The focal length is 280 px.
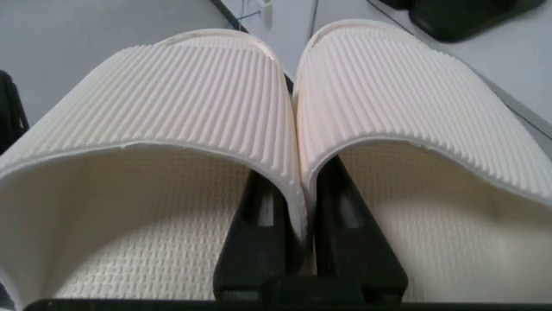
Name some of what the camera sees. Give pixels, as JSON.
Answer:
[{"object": "white slippers", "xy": [172, 103]}]

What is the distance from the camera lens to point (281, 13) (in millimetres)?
411

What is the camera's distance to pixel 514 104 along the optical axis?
292 mm

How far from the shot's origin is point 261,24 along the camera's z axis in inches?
18.25

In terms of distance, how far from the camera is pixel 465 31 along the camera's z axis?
346 millimetres

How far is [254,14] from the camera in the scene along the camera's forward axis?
1.528 ft
